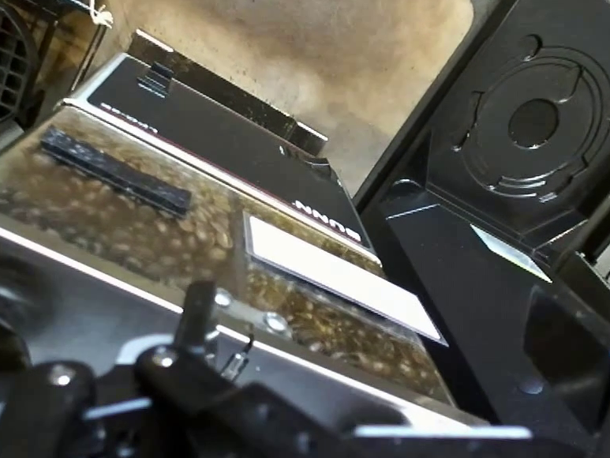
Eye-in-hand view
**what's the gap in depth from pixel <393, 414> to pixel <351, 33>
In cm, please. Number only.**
35.4

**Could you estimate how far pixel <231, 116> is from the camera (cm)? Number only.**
44.1

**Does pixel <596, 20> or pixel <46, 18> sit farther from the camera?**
pixel <596, 20>

